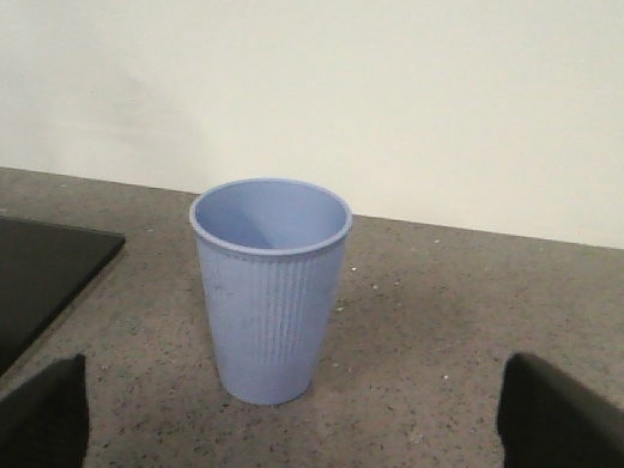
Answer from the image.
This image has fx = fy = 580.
[request] Judging by depth only, is pixel (x=520, y=93) nearer to the viewer than pixel (x=82, y=121)? Answer yes or no.
[reply] Yes.
[request] how far away is pixel (x=504, y=388) from the camera in this shot
Roughly is fine.
[reply] Around 110 mm.
[request] Determine whether pixel (x=379, y=123) is positioned at a distance of less than 1200 mm from the camera. Answer yes or no.
[reply] Yes.
[request] Give me the range from the camera to pixel (x=474, y=199). Roughly is fine.
[reply] Around 518 mm.
[request] What is the distance between the camera and pixel (x=357, y=389)? Roughly is fine.
[reply] Around 341 mm.
[request] Give me the range from the camera to pixel (x=567, y=217). Roughly is fine.
[reply] Around 507 mm.
